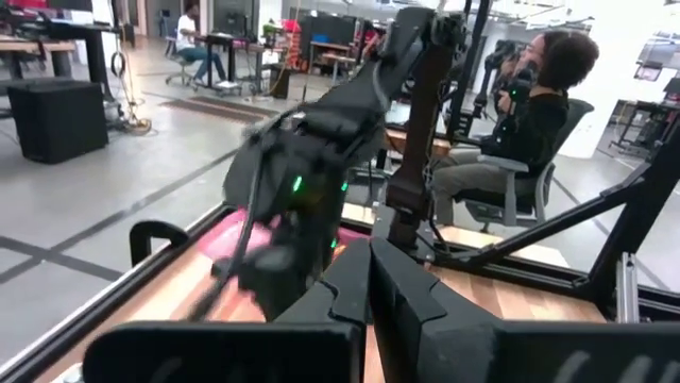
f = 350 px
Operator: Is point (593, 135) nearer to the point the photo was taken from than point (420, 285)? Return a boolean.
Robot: False
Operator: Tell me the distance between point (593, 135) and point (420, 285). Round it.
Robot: ~5.6m.
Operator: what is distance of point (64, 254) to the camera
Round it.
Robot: ~1.8m.
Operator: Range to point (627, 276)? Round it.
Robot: ~0.6m.
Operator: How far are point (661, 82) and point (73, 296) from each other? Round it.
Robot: ~6.2m.
